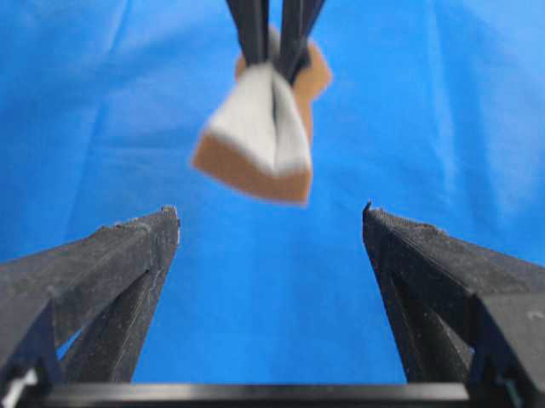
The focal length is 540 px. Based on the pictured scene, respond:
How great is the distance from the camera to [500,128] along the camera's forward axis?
0.388 metres

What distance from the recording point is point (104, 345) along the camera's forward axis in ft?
0.423

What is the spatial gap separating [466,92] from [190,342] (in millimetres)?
270

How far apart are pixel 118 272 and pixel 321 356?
0.224 meters

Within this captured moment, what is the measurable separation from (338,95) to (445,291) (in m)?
0.324

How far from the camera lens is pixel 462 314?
9.5 centimetres

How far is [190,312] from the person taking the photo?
336 mm

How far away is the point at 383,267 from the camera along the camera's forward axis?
0.476 ft

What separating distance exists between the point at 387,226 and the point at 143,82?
330 millimetres

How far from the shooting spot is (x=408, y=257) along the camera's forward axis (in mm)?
123

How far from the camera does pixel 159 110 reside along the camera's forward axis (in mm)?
415

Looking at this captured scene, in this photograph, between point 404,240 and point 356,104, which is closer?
point 404,240

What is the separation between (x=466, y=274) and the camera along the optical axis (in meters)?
0.102

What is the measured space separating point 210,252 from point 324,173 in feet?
0.318

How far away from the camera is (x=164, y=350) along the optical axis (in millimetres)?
325

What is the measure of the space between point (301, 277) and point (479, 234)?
11.9cm

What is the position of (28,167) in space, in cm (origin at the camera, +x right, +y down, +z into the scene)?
(-17.0, -2.4, 39.2)

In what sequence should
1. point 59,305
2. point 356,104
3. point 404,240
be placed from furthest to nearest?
point 356,104 > point 404,240 > point 59,305

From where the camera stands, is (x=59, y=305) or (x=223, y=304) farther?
(x=223, y=304)

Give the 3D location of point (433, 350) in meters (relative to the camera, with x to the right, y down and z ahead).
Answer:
(0.039, 0.035, 0.126)

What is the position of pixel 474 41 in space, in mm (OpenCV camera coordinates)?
(166, -125, 424)

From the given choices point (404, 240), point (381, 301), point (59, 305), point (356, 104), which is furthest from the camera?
point (356, 104)
